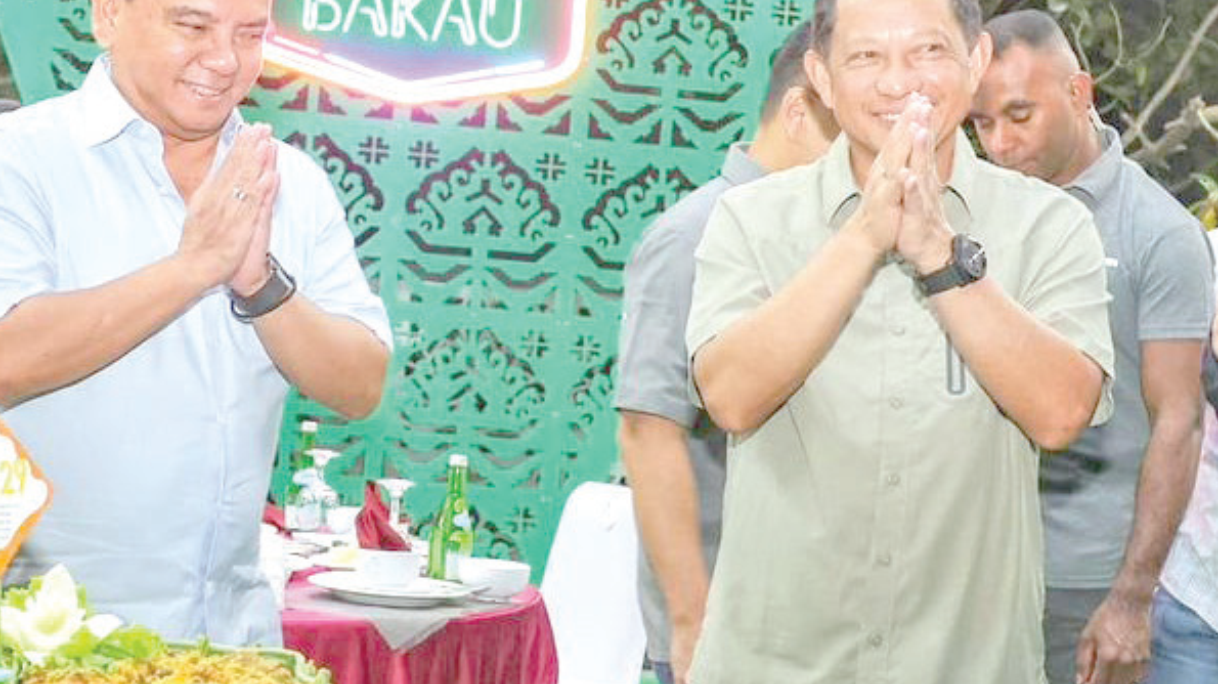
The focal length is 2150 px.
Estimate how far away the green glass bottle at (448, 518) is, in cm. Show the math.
Endpoints: (459, 454), (447, 581)
Actual size ≈ 23.3 cm
Size in pixels = √((459 - 447)² + (581 - 454)²) = 128 px
Depth = focal length · actual size / size in pixels = 2150 · 23.3 / 128 = 391.4 cm
